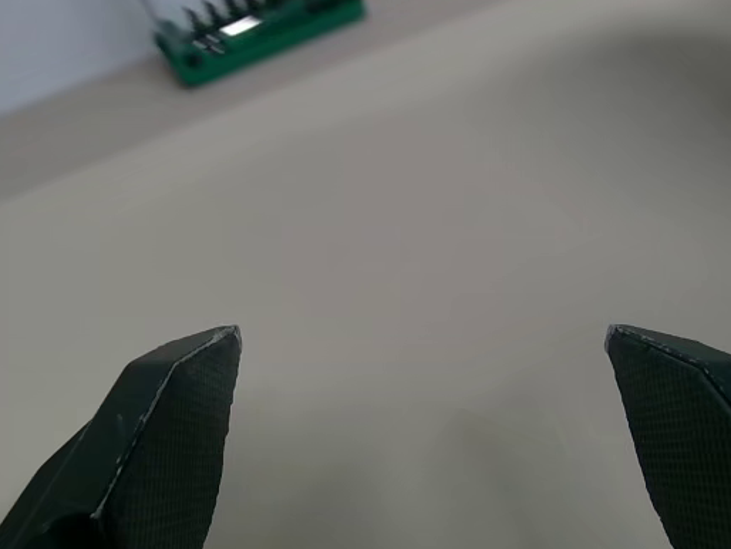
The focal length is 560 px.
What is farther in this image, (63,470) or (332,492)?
(332,492)

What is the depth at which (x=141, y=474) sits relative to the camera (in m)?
0.062

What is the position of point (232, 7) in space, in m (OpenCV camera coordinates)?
(-0.099, -0.199, 0.424)

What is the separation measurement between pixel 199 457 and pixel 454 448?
5.9 cm

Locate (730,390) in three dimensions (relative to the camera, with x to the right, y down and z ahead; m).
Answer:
(0.046, 0.015, 0.069)

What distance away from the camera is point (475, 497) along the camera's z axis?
108 millimetres

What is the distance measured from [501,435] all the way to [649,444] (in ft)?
0.117

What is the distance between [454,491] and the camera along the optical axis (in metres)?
0.110

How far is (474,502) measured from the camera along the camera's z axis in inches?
4.20

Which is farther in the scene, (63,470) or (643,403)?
(643,403)

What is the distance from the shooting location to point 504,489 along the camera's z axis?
0.348 feet

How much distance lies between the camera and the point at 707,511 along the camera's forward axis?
0.227ft

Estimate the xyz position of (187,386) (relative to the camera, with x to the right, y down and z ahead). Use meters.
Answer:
(-0.024, 0.015, 0.076)

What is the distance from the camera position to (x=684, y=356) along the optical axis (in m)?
0.076

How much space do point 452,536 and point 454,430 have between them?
24mm

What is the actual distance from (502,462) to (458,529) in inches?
0.65

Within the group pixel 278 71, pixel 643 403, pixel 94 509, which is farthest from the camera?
pixel 278 71

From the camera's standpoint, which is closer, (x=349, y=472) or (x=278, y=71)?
(x=349, y=472)

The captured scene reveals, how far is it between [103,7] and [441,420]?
0.469 metres

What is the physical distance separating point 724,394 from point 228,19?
0.421m

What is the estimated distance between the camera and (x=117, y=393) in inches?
2.74

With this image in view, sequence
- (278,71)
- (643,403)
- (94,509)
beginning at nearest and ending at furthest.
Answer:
(94,509)
(643,403)
(278,71)

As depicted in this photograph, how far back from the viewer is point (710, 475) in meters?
0.069
